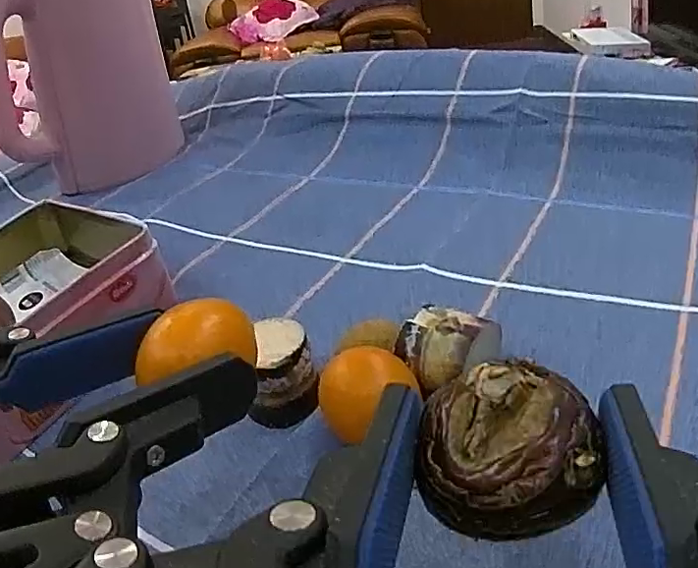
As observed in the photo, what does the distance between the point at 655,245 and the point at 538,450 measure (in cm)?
22.8

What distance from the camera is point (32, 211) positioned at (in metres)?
0.377

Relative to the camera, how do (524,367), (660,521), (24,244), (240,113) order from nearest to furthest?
1. (660,521)
2. (524,367)
3. (24,244)
4. (240,113)

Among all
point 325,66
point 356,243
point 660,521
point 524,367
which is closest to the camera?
point 660,521

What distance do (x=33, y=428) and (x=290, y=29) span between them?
340.4 centimetres

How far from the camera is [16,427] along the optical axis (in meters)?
0.243

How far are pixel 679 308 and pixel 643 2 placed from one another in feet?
7.294

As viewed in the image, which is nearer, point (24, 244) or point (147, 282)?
point (147, 282)

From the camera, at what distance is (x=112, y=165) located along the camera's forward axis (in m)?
0.516

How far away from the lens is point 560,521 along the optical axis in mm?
100

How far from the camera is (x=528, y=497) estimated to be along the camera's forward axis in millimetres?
98

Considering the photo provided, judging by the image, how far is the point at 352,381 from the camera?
0.674ft

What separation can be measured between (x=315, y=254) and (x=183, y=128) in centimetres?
32.3

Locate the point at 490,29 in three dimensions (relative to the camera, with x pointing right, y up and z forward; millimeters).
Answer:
(993, 1899, 4137)

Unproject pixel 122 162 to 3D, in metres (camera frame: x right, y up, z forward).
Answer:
(-0.212, 0.104, 0.519)

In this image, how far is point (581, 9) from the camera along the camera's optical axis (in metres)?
3.109

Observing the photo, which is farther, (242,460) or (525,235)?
(525,235)

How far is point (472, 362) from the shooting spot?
21.2 centimetres

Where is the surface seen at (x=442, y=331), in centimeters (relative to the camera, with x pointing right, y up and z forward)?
(3.3, -1.7, 21.6)

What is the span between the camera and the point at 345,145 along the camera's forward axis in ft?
1.498

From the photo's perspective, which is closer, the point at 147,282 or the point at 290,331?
the point at 290,331

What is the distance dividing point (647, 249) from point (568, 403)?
0.214m

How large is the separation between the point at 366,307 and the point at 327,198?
134 mm
